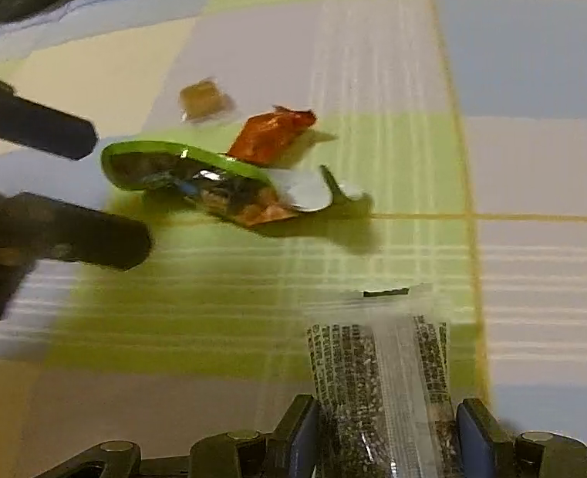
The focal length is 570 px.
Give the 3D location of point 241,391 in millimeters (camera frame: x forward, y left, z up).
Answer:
(195, 19, -53)

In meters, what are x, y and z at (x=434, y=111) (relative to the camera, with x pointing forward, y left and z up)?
(0.280, -0.070, 0.065)

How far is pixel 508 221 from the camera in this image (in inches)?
8.76

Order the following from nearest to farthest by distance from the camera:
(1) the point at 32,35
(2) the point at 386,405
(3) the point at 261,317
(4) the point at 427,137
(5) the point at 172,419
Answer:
1. (2) the point at 386,405
2. (5) the point at 172,419
3. (3) the point at 261,317
4. (4) the point at 427,137
5. (1) the point at 32,35

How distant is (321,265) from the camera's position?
0.743ft

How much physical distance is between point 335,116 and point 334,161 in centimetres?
3.6

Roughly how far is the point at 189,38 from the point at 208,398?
0.282 m

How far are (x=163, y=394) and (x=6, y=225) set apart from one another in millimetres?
86

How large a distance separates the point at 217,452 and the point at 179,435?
10.7 cm

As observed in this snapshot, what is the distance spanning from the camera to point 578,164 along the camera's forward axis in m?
0.236

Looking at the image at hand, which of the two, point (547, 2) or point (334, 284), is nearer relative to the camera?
point (334, 284)

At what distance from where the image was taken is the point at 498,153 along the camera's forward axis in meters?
0.250

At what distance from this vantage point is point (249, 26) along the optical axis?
386 mm

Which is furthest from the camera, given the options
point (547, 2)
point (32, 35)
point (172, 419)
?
point (32, 35)

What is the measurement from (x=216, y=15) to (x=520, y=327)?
0.330m

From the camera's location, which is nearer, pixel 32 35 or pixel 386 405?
pixel 386 405

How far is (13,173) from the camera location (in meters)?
0.327

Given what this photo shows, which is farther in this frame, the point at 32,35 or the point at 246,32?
the point at 32,35

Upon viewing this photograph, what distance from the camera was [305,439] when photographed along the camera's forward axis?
116mm

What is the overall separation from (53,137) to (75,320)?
8.0 cm

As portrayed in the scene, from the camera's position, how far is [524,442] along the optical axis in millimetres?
92

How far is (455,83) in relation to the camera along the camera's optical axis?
294mm

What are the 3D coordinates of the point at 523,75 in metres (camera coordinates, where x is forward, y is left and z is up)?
(0.290, -0.123, 0.092)
